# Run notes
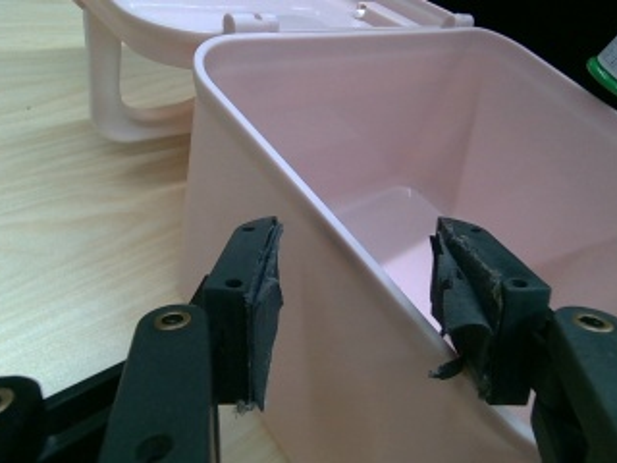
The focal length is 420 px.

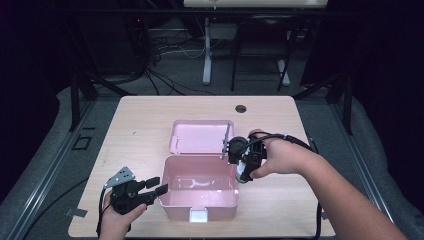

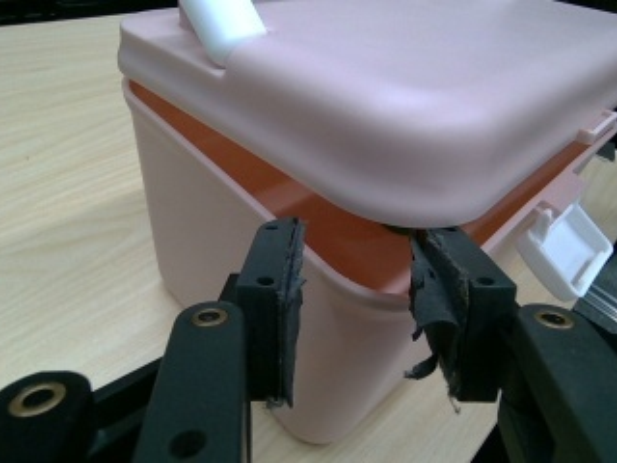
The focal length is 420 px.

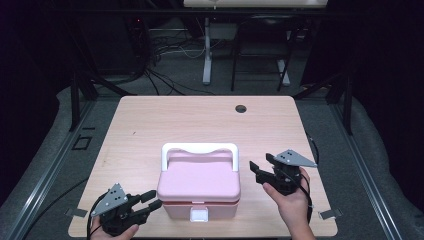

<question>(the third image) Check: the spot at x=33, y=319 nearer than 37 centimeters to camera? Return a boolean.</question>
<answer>true</answer>
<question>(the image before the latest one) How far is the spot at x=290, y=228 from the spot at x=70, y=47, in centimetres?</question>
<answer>~48.5 centimeters</answer>
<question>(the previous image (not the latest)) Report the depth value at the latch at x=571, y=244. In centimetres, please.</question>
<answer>Close to 16.8 centimeters.</answer>
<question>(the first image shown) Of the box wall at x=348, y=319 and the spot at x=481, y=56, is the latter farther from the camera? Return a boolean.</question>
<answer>true</answer>
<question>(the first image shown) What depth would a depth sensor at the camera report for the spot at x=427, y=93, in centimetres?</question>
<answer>Approximately 26.2 centimeters.</answer>
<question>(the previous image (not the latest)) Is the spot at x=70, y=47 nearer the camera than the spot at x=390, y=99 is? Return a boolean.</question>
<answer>false</answer>
